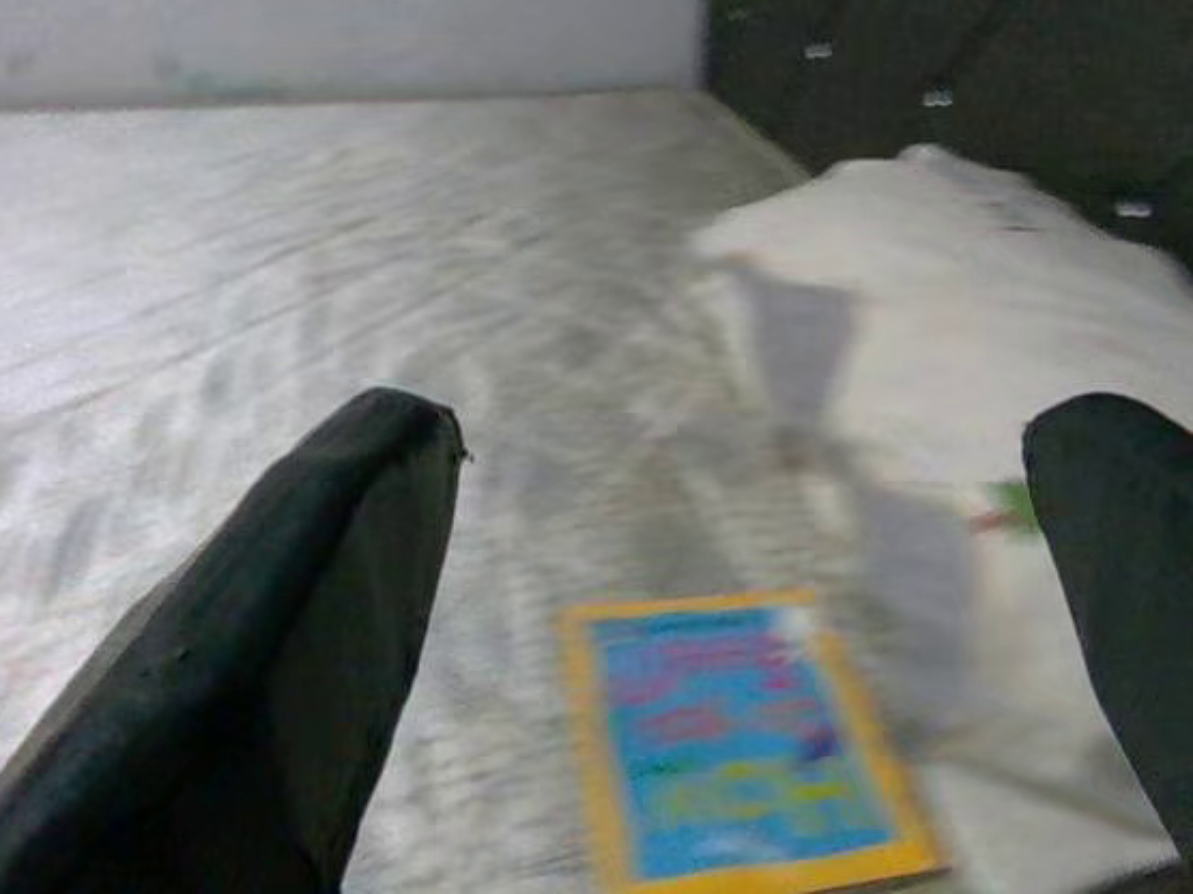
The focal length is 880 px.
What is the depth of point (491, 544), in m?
0.57
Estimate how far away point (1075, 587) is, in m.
0.10
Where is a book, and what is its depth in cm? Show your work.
Position in the image: (742, 768)
Edge pixels: (586, 766), (873, 723)
Apparent size = √((873 - 586)² + (766 - 723)²) = 290 px
Actual size ≈ 15.7 cm
Depth = focal length · actual size / apparent size = 880 · 15.7 / 290 = 47.6 cm
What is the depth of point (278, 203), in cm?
102.5
